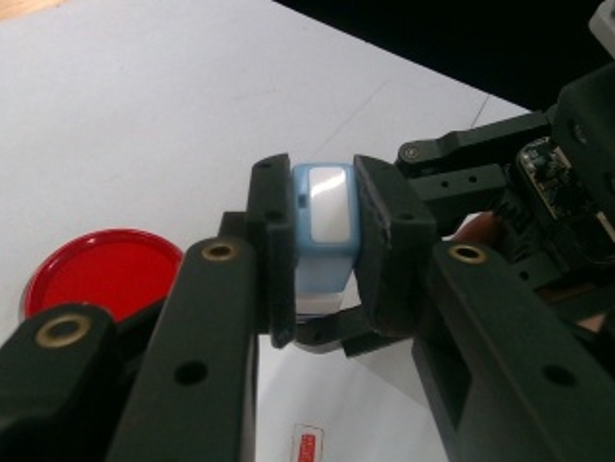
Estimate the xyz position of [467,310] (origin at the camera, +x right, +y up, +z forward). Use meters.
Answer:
(0.024, -0.012, 0.064)

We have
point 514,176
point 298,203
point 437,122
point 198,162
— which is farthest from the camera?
point 437,122

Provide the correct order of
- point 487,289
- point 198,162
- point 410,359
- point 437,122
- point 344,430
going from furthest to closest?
1. point 437,122
2. point 198,162
3. point 410,359
4. point 344,430
5. point 487,289

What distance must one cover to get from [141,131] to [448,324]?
278 millimetres

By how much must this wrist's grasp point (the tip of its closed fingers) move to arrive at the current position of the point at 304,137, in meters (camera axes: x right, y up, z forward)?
(-0.003, 0.069, 0.220)

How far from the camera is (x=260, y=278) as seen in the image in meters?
0.086

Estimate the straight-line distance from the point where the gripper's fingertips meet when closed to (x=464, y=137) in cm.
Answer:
8.1

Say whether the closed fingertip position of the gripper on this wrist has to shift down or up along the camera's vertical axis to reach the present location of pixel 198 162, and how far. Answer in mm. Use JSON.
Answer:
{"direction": "up", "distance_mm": 42}

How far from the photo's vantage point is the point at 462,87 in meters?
0.441

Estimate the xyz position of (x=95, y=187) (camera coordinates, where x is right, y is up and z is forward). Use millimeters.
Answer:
(-131, 27, 251)

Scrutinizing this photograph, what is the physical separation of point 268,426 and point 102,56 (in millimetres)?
321

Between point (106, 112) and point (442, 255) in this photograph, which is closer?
point (442, 255)

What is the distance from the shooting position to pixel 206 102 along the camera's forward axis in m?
0.331

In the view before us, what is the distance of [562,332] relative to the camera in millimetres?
60

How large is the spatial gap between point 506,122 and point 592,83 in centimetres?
4.4

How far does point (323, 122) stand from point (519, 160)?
21.9 cm

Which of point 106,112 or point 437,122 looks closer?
point 106,112

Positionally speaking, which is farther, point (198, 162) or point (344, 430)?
point (198, 162)

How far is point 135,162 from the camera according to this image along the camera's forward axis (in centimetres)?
27.2

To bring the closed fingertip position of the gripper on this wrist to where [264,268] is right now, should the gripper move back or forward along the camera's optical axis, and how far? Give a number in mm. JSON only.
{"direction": "back", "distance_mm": 22}

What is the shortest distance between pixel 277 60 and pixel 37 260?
281 millimetres

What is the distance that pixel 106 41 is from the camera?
0.357 m

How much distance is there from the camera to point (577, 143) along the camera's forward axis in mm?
121

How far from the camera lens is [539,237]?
14.5cm

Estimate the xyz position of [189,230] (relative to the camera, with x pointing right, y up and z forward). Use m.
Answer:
(-0.070, 0.001, 0.245)

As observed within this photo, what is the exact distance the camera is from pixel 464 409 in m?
0.065

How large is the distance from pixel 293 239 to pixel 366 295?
0.024m
